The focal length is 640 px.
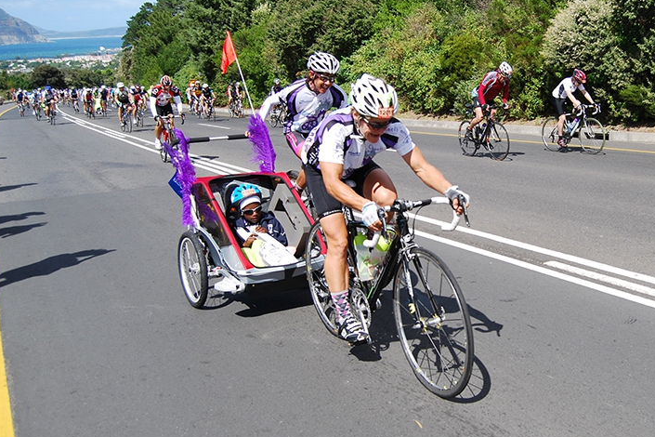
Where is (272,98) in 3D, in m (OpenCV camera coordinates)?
(-0.71, -1.56, 8.32)

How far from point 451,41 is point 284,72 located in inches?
598

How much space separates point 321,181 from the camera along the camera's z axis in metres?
4.66

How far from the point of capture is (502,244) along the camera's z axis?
7048mm

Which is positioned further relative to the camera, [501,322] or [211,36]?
[211,36]

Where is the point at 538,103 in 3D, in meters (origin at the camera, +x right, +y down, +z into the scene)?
(6.42, -3.49, 19.50)

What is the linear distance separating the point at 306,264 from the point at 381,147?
1257 mm

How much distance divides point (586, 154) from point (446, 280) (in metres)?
11.0

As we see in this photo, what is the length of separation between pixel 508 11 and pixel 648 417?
75.6ft

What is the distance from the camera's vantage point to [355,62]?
30546 mm

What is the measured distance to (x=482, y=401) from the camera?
383 cm

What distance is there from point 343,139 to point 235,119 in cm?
2885

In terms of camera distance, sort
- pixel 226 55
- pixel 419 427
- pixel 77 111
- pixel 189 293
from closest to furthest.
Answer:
pixel 419 427 < pixel 189 293 < pixel 226 55 < pixel 77 111

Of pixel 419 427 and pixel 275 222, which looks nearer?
pixel 419 427

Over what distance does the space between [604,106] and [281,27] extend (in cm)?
2150

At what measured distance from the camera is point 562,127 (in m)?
14.1

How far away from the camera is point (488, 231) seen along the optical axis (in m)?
7.65

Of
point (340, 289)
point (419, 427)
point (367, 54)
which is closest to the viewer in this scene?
point (419, 427)

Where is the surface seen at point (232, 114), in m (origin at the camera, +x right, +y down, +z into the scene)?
(-5.06, -5.53, 34.37)

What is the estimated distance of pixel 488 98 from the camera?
43.6 feet

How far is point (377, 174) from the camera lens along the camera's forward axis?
460 centimetres

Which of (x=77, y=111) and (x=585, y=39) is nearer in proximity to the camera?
(x=585, y=39)

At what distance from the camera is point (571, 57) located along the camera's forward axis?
17.8 m
